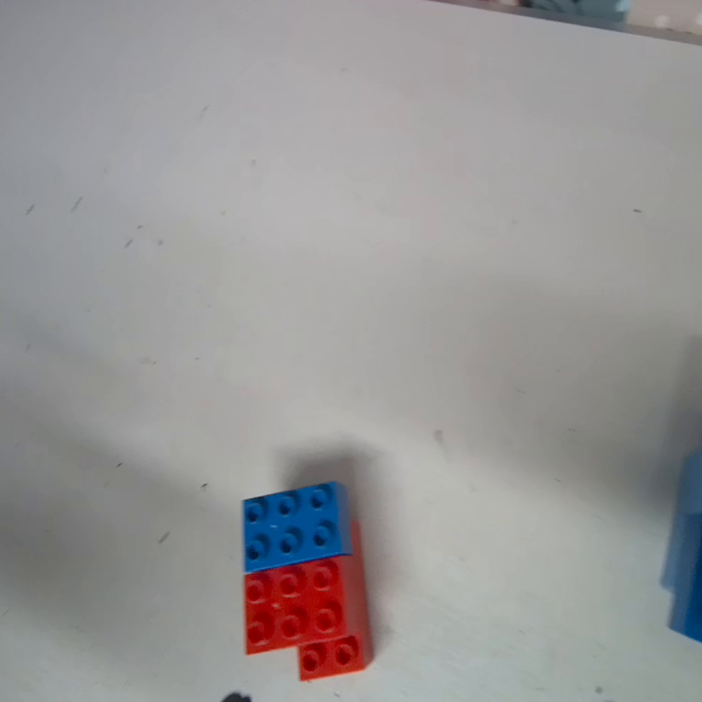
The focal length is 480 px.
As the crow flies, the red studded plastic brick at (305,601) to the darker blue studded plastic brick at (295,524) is 1.2 in.
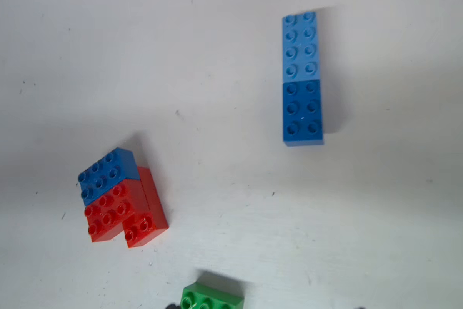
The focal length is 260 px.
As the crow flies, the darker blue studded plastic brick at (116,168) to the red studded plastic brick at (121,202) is 1.1 in.
